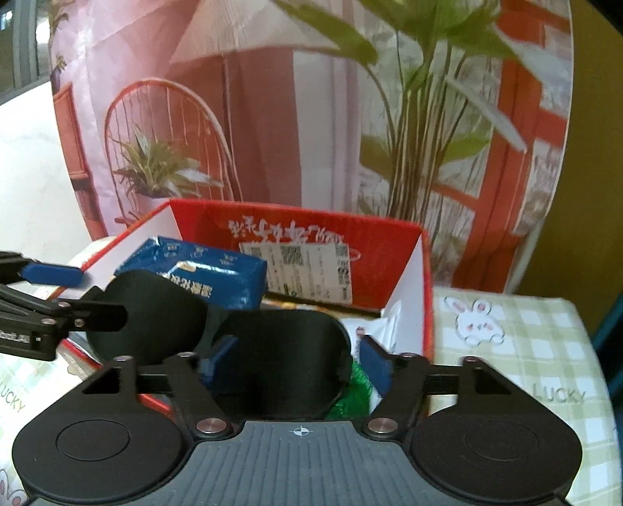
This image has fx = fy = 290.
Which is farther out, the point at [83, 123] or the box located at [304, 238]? The point at [83, 123].
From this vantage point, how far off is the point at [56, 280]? 7.9 inches.
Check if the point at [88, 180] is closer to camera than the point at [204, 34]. Nope.
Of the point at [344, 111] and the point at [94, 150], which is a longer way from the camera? The point at [94, 150].
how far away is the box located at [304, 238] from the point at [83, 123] 28.7 inches.
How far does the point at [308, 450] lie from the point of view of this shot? 1.9 inches.
